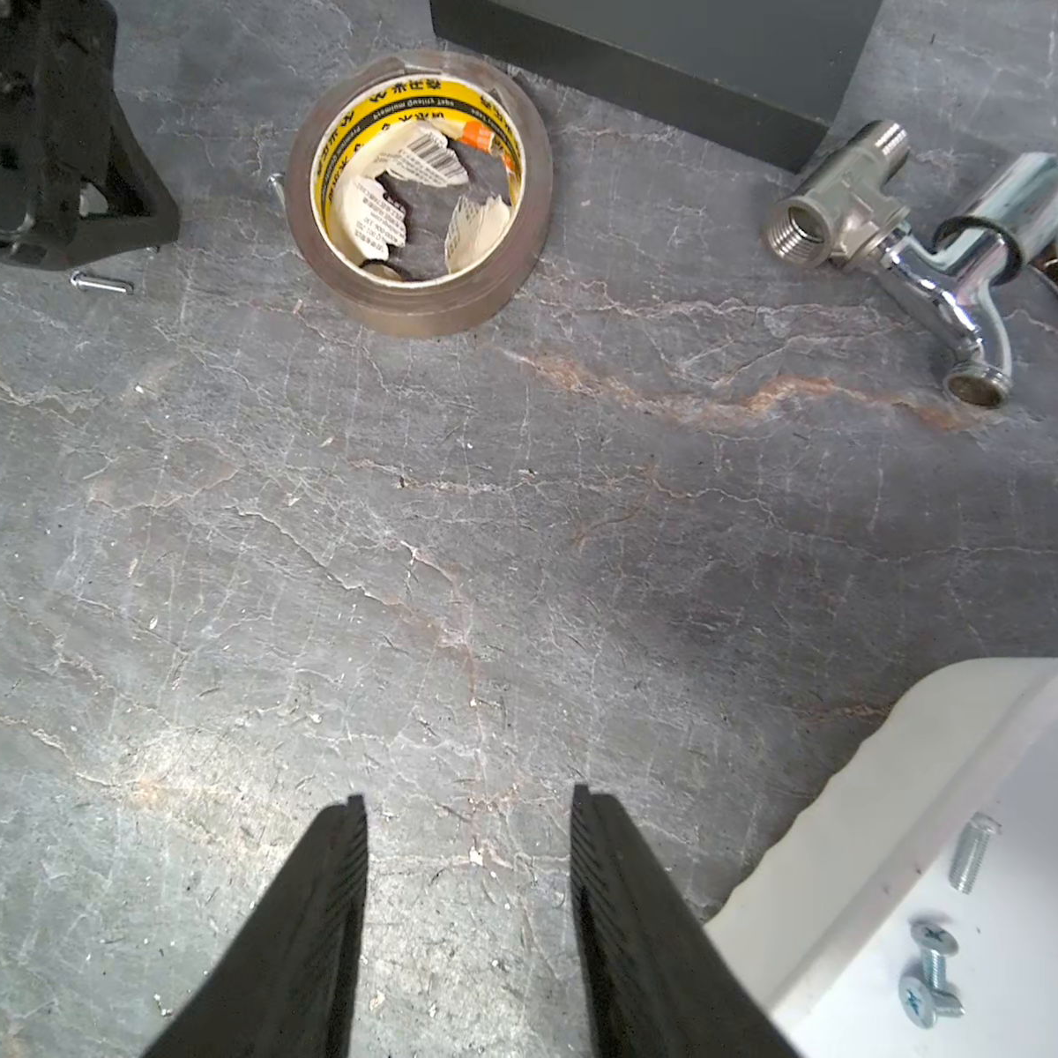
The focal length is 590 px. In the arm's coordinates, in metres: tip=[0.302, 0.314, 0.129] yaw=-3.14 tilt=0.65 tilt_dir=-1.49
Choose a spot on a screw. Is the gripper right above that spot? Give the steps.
Screw: pixel (960, 883)
Spot straight below the gripper: (489, 732)
Gap right in the picture: about 0.152 m
Gap up in the picture: about -0.040 m
Picture right, in the arm's axes = (cos(yaw), sin(yaw)) = (cos(-3.14), sin(-3.14)) = (-1.000, -0.002)
Picture up, in the arm's axes = (-sin(yaw), cos(yaw)) = (0.002, -1.000)
Move = gap right * picture right + gap up * picture up = 0.152 * (-1.000, -0.002) + (-0.040) * (0.002, -1.000) = (-0.152, 0.040) m
Goal = tip + move = (0.302, 0.314) + (-0.152, 0.040) = (0.150, 0.354) m
Length of the move = sqrt((-0.152)^2 + 0.040^2) = 0.157 m
Lined up (within 0.02 m)? 0.157 >= 0.02, so no
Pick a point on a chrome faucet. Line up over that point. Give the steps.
Chrome faucet: pixel (837, 222)
Spot straight below the gripper: (489, 732)
Gap right in the picture: about 0.119 m
Gap up in the picture: about 0.162 m
Picture right, in the arm's axes = (cos(yaw), sin(yaw)) = (cos(-3.14), sin(-3.14)) = (-1.000, -0.002)
Picture up, in the arm's axes = (-sin(yaw), cos(yaw)) = (0.002, -1.000)
Move = gap right * picture right + gap up * picture up = 0.119 * (-1.000, -0.002) + 0.162 * (0.002, -1.000) = (-0.119, -0.162) m
Goal = tip + move = (0.302, 0.314) + (-0.119, -0.162) = (0.183, 0.152) m
Length of the move = sqrt((-0.119)^2 + (-0.162)^2) = 0.201 m
Lined up to begin with (within 0.02 m)? 0.201 >= 0.02, so no
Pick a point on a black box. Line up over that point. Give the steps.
Black box: pixel (737, 71)
Spot straight below the gripper: (489, 732)
Gap right in the picture: about 0.089 m
Gap up in the picture: about 0.219 m
Picture right, in the arm's axes = (cos(yaw), sin(yaw)) = (cos(-3.14), sin(-3.14)) = (-1.000, -0.002)
Picture up, in the arm's axes = (-sin(yaw), cos(yaw)) = (0.002, -1.000)
Move = gap right * picture right + gap up * picture up = 0.089 * (-1.000, -0.002) + 0.219 * (0.002, -1.000) = (-0.089, -0.219) m
Goal = tip + move = (0.302, 0.314) + (-0.089, -0.219) = (0.213, 0.095) m
Length of the move = sqrt((-0.089)^2 + (-0.219)^2) = 0.236 m
Lined up to begin with (within 0.02 m)? 0.236 >= 0.02, so no
